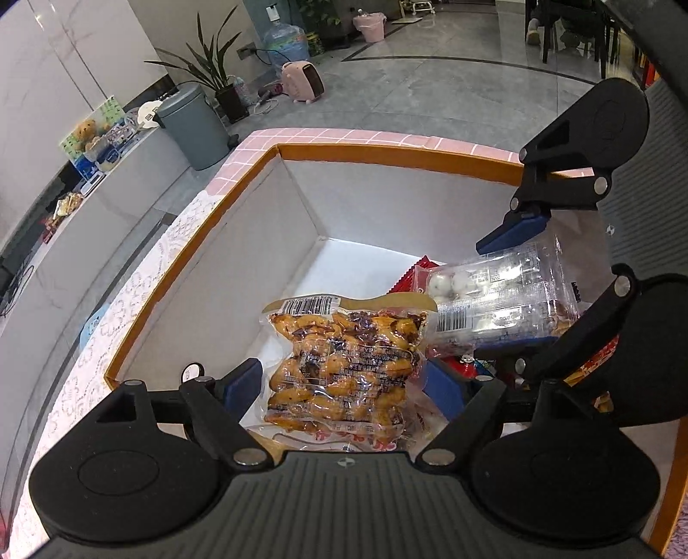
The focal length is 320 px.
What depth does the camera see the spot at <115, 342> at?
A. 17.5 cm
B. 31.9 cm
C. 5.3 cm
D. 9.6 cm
B
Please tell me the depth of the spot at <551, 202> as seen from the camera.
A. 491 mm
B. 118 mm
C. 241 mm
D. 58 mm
B
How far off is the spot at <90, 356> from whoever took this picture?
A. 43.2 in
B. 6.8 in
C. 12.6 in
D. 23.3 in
C
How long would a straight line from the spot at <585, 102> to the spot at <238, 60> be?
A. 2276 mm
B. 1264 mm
A
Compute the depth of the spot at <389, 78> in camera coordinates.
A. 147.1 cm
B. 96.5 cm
A
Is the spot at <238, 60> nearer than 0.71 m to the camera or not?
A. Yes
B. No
B
